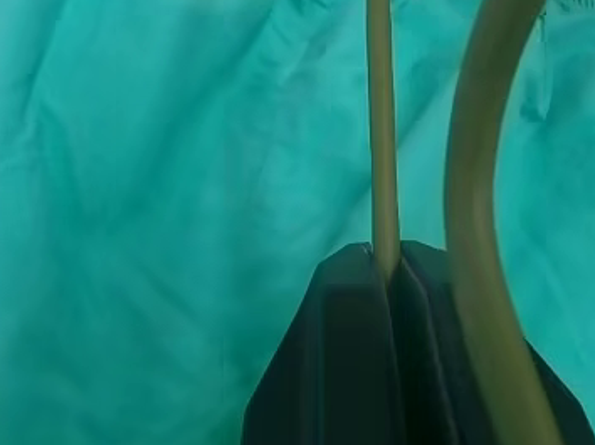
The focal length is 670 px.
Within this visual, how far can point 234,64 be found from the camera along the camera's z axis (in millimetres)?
195

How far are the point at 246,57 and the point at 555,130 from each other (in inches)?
3.76

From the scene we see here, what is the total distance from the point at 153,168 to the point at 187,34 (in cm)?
4.7

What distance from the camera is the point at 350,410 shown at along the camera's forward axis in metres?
0.06

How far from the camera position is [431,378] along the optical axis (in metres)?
0.07

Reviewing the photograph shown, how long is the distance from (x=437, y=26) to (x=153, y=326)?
5.17 inches

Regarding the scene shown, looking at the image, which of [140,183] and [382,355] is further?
[140,183]

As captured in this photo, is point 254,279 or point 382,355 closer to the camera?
point 382,355

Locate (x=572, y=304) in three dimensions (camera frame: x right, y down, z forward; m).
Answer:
(0.069, 0.021, 0.163)

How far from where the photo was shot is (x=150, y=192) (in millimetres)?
171

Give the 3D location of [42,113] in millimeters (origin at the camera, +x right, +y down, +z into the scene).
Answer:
(-67, -29, 176)

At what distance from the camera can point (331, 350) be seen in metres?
0.07

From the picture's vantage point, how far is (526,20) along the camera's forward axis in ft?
0.19

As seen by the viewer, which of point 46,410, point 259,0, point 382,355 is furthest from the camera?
point 259,0

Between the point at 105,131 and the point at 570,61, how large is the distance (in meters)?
0.15

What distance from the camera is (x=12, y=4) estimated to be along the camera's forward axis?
18.8cm

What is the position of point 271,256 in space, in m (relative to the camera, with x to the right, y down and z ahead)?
(-0.006, 0.008, 0.165)

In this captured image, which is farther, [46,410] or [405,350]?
[46,410]

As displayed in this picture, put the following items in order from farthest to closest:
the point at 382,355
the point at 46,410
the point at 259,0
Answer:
the point at 259,0
the point at 46,410
the point at 382,355

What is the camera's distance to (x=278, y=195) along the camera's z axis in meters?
0.17

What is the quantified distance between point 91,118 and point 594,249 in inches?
5.41

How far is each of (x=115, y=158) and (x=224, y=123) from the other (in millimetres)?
31

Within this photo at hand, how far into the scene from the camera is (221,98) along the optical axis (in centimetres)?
18.8
